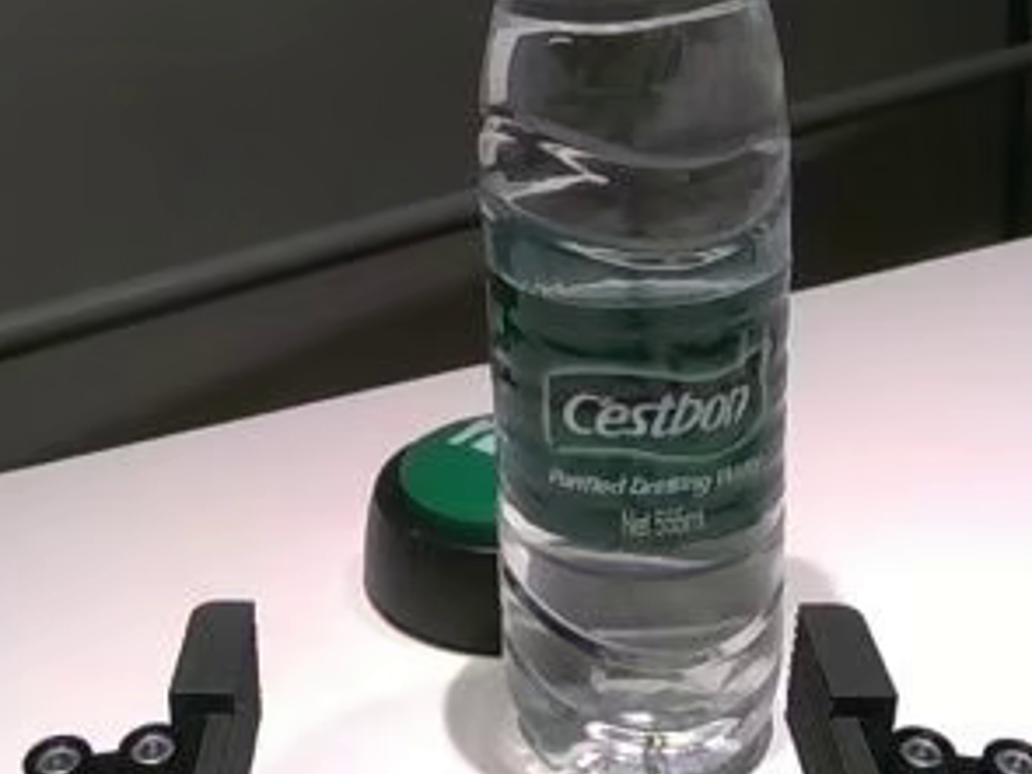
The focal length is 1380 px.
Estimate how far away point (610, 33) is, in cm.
25.4
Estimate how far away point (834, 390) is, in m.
0.50
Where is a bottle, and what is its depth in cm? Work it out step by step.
Location: (631, 82)
Edge pixels: (488, 252), (788, 252)
Apparent span = 788 - 488 = 300 px
True span ≈ 6.0 cm
Distance = focal length × true span / apparent span = 1380 × 6.0 / 300 = 27.6 cm
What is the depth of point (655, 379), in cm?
26.9
